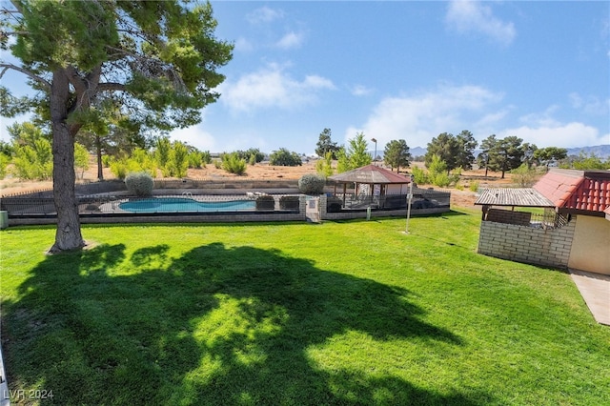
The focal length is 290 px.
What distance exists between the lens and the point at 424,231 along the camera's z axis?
15.0 meters

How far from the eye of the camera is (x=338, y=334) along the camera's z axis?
564 centimetres

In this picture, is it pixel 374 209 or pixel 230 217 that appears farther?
pixel 374 209

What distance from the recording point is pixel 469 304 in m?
7.28

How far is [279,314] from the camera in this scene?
249 inches

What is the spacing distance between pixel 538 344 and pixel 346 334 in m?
3.91

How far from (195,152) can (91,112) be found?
151 feet

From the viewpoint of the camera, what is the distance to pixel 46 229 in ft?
40.5

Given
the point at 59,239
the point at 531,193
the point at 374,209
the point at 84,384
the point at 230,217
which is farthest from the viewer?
the point at 374,209

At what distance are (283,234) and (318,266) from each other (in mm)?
3961

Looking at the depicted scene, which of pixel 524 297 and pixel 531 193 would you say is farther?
pixel 531 193

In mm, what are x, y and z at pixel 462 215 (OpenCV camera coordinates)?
(10978, 895, 19859)

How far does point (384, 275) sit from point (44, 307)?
851 centimetres

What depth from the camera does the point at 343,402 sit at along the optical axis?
13.3ft

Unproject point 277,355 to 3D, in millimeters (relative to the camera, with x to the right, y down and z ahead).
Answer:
(-472, 2643, 4961)

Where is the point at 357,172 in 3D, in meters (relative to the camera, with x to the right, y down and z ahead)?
(3.71, -2.11, 20.03)

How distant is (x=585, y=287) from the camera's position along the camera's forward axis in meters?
8.82

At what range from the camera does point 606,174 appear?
31.7ft

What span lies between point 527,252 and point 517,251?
0.33 meters

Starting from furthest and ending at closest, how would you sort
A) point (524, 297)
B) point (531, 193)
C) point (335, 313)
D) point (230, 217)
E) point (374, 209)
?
1. point (374, 209)
2. point (230, 217)
3. point (531, 193)
4. point (524, 297)
5. point (335, 313)

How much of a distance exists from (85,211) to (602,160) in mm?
71548

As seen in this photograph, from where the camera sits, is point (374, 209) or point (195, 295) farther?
point (374, 209)

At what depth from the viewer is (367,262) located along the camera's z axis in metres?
9.93
